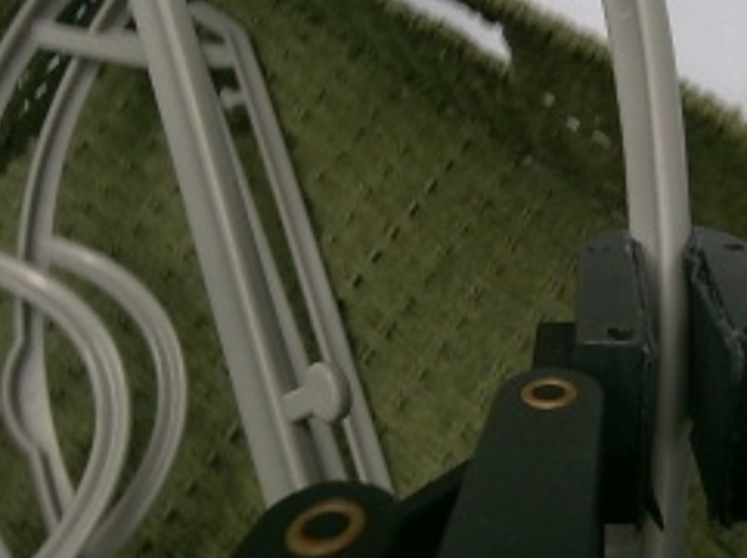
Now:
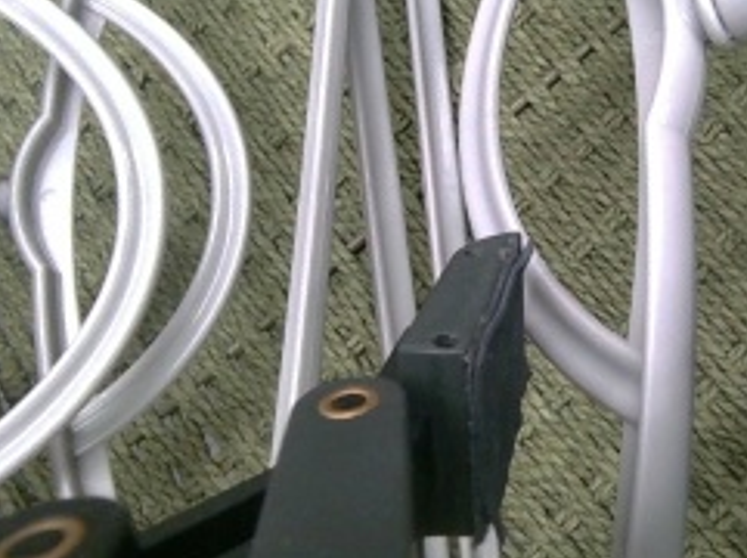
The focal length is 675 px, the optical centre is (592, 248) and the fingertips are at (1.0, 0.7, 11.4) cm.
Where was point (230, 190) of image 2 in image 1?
[169, 365]
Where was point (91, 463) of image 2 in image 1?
out of view
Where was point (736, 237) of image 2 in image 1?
[540, 311]
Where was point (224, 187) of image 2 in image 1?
[164, 363]
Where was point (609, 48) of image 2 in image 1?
[428, 203]
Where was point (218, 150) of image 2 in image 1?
[154, 335]
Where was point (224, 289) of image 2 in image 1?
[175, 442]
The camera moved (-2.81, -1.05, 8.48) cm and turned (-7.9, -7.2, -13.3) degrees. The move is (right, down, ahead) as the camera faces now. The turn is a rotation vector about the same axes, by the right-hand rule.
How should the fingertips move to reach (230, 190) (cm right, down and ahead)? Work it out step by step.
In image 1: (169, 365)
Lens distortion: small
With the camera's turn undone = (169, 365) rotated by (7.9, 7.2, 13.3) degrees = (276, 183)
Parallax in x = 276 - 230 = 46 px
Pixels from centre = 276 - 592 = -316 px
Depth = (focal length * move right - pixels from centre * move ahead) / parallax = (675 * (-2.81) - (-316) * 8.48) / 46 = (-1896.75 - (-2679.68)) / 46 = 782.93 / 46 = 17.0 cm
Right of the camera = (x - centre x) * depth / focal length = (230 - 592) * 17.0 / 675 = -9.1 cm
Down from the camera = (y - centre y) * depth / focal length = (190 - 248) * 17.0 / 675 = -1.5 cm
From the fingertips = (right, down, depth) - fingertips = (-9.1, -1.5, 17.0) - (1.0, 0.7, 11.4) = (-10.1, -2.2, 5.6) cm
Between the fingers? no
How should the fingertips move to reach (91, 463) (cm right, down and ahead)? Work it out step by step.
In image 1: out of view, so can't triangulate
Estimated depth ≈ 15.3 cm
Right of the camera = (x - centre x) * depth / focal length = (91 - 592) * 15.3 / 675 = -11.4 cm
Down from the camera = (y - centre y) * depth / focal length = (463 - 248) * 15.3 / 675 = 4.9 cm
From the fingertips = (right, down, depth) - fingertips = (-11.4, 4.9, 15.3) - (1.0, 0.7, 11.4) = (-12.4, 4.2, 3.9) cm
Between the fingers? no
